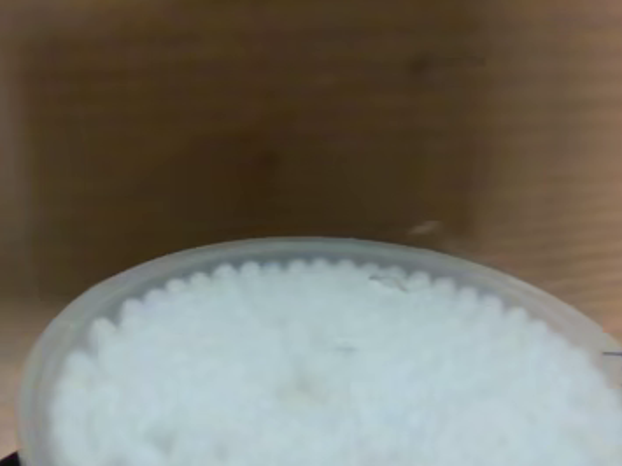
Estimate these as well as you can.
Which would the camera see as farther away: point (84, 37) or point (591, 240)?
Point (591, 240)
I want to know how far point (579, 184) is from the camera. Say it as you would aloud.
Thirteen centimetres
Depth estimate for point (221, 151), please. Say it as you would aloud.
Twelve centimetres
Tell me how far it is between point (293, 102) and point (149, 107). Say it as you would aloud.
Three centimetres
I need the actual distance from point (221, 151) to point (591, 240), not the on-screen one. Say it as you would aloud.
Nine centimetres
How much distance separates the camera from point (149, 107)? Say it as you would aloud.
Twelve centimetres
